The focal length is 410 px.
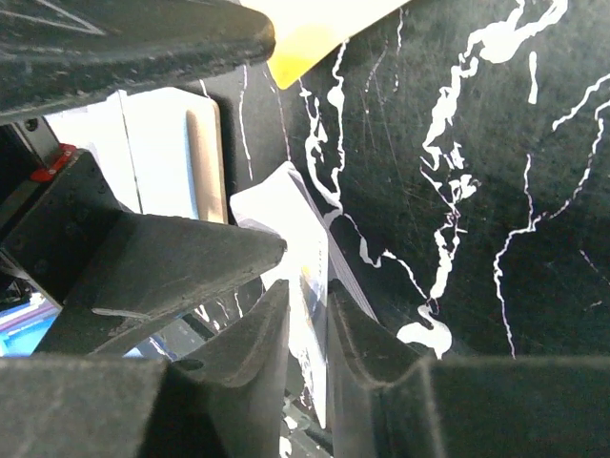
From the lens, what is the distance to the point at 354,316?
0.105m

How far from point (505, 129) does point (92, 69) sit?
0.098 m

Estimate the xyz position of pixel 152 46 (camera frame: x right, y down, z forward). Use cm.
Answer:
(-3.2, -3.8, 8.6)

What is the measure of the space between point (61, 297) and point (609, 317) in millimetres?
184

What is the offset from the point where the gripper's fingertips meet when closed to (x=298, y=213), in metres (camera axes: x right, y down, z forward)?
(-0.003, -0.027, 0.016)

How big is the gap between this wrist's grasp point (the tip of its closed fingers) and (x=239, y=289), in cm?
10.6

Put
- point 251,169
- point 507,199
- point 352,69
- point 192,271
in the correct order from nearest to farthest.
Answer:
point 507,199, point 352,69, point 192,271, point 251,169

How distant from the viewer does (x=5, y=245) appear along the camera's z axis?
0.135 m

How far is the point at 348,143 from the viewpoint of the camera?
0.147 meters

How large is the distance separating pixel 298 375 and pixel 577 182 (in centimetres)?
17.7

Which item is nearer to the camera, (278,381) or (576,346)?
(278,381)

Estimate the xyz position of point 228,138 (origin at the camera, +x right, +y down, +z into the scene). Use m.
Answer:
(-0.037, -0.043, 0.199)

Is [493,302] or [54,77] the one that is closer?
[54,77]

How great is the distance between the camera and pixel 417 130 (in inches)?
4.93

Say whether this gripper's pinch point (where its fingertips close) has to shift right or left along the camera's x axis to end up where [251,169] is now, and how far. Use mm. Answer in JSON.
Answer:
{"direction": "left", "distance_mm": 26}

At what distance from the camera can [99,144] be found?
0.979 feet

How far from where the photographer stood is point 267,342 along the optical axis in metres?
0.088

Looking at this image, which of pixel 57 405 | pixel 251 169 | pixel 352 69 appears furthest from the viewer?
pixel 251 169

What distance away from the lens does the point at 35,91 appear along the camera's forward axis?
0.080m

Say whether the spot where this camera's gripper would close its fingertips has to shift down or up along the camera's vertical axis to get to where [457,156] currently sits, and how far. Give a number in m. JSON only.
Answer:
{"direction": "up", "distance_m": 0.042}

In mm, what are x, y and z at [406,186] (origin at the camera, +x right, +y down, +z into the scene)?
(33, -14, 135)

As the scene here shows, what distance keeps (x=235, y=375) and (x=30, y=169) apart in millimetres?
131

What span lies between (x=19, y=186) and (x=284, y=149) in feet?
0.323

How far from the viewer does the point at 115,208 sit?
188 millimetres

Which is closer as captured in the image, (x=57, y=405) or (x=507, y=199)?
(x=57, y=405)

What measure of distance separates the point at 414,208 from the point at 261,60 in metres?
0.069

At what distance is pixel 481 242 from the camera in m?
0.123
